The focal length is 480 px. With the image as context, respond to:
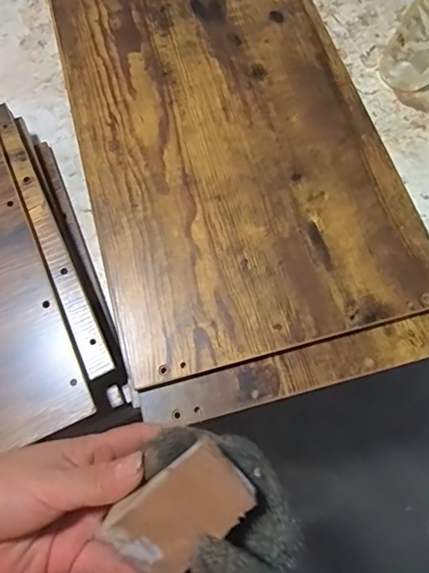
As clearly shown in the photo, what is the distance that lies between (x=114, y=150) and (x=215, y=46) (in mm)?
157

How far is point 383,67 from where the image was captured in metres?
0.549

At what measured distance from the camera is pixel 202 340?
393 mm

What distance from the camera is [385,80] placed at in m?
0.545

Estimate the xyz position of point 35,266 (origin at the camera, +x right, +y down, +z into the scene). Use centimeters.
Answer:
(-14.9, -2.0, 37.9)

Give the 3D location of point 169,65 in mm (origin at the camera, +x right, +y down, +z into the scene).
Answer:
(-48, -231, 461)

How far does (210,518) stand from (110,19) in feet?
1.547

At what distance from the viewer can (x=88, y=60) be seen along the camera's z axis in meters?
0.456

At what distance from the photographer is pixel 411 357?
0.414 metres

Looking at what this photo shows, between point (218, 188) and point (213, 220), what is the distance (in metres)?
0.031

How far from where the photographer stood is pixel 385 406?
1.440m

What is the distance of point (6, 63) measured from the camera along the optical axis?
1.674ft

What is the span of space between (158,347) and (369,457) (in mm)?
1170

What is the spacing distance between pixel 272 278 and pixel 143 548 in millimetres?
229

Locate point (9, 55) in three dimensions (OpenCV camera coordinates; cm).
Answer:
(-24.4, -27.8, 51.3)

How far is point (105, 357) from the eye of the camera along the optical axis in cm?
37.5

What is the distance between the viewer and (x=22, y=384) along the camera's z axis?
0.356 metres

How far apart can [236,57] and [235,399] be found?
332 mm
